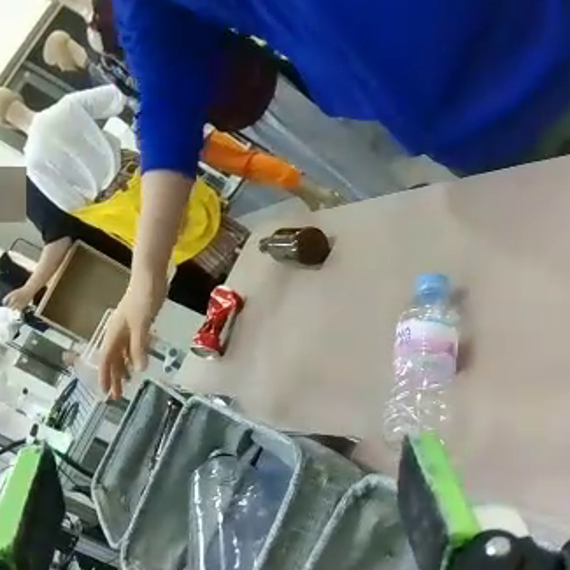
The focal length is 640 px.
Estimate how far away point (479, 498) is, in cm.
41.1
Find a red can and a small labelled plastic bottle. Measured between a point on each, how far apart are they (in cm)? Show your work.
Red can: pixel (207, 344), depth ≈ 103.3 cm
Small labelled plastic bottle: pixel (427, 344), depth ≈ 49.4 cm
Offset across the image ≈ 18.6 cm
Depth offset = 103.3 - 49.4 = 53.9 cm
Distance = √(offset across the image² + depth offset²) = √(18.6² + 53.9²) = 57.0 cm
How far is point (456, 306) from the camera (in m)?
0.556
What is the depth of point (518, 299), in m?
0.480
